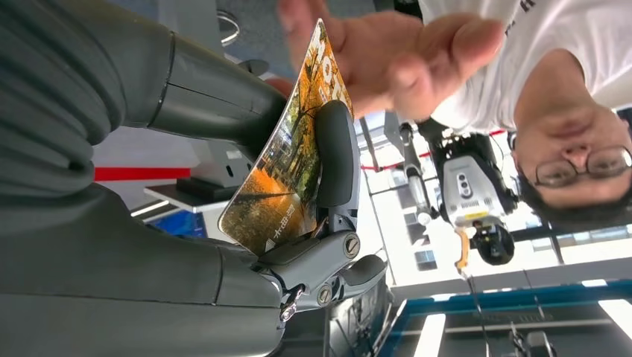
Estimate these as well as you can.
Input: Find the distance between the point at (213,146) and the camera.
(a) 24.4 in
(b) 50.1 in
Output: b
